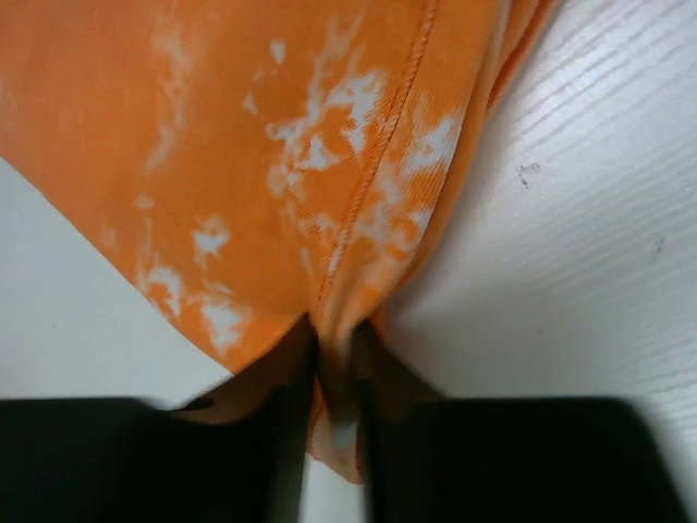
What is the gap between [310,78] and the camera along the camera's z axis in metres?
0.114

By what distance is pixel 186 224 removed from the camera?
0.486ft

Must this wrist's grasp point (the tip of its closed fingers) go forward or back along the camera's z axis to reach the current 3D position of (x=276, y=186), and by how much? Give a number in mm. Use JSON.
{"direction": "back", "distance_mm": 23}

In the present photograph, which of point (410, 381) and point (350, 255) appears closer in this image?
point (410, 381)

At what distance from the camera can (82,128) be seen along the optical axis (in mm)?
164

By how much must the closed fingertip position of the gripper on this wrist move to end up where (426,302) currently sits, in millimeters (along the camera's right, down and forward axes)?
(32, -6, 3)

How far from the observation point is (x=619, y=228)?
0.122 metres

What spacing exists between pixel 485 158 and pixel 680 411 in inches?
3.68

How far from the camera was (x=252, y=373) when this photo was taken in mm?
91

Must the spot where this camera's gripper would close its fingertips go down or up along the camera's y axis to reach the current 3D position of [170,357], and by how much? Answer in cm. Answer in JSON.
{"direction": "down", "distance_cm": 2.9}

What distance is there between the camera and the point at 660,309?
12.1 cm

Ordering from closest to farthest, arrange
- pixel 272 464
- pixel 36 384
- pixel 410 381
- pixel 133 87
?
1. pixel 272 464
2. pixel 410 381
3. pixel 133 87
4. pixel 36 384

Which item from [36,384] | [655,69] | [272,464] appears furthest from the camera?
[36,384]

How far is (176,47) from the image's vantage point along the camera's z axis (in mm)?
132

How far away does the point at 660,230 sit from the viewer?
0.386ft

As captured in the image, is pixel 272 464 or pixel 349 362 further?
pixel 349 362

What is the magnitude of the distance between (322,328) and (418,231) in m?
0.039

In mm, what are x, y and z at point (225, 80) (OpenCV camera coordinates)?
(-37, -54, 126)

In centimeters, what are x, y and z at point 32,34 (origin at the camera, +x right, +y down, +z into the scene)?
(-12.5, -9.1, 16.8)

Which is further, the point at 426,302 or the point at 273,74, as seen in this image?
the point at 426,302

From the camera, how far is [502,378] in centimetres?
14.5

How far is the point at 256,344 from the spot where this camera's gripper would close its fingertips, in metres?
0.029

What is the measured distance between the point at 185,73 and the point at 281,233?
59 mm

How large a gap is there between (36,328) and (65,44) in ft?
0.653

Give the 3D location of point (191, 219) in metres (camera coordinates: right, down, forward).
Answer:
(-0.054, -0.015, 0.147)

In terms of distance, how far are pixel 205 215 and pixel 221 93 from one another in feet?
0.129

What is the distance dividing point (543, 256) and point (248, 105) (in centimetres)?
10.0
